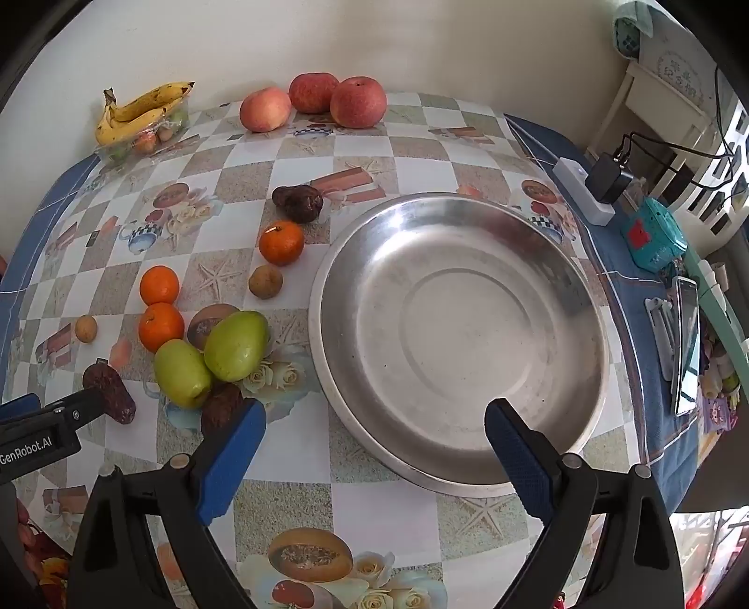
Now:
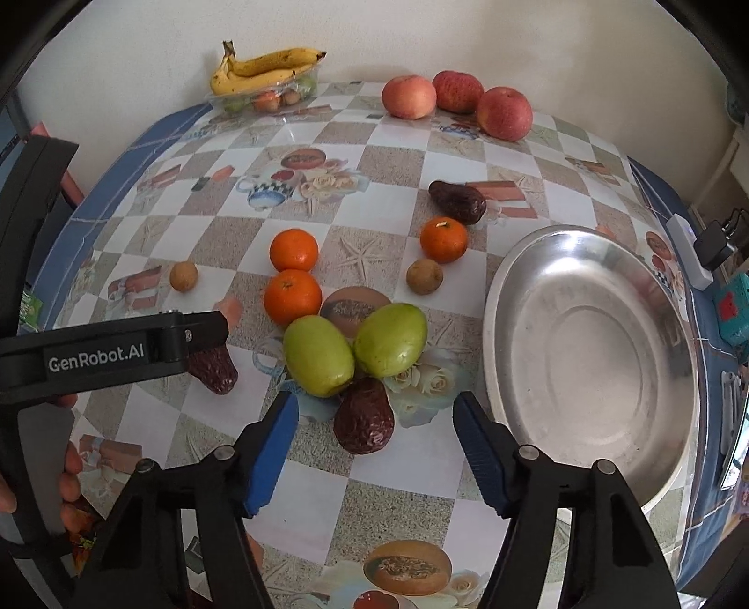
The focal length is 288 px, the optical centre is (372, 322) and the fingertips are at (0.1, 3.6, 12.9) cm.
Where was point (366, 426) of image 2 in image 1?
[218, 427]
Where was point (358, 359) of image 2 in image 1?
[209, 369]
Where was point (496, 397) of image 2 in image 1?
[327, 380]
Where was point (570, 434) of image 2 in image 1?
[447, 401]
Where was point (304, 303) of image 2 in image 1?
[166, 331]
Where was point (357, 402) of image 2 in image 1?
[210, 407]
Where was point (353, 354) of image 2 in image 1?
[205, 366]
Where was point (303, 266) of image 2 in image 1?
[166, 298]
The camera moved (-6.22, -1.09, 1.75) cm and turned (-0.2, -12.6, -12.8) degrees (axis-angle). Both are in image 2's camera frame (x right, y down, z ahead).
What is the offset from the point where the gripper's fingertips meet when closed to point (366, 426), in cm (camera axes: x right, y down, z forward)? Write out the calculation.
Same point in image 1: (218, 427)
Lens distortion: too large to triangulate
Depth by eye ≈ 13.7 cm
Right of the camera ≈ -0.3 cm
Down from the camera ≈ 5.2 cm
From the fingertips = (right, down, depth) − fingertips = (-0.3, 5.2, 13.7) − (0.1, 3.6, 12.9) = (-0.4, 1.6, 0.8) cm
Between the fingers? maybe
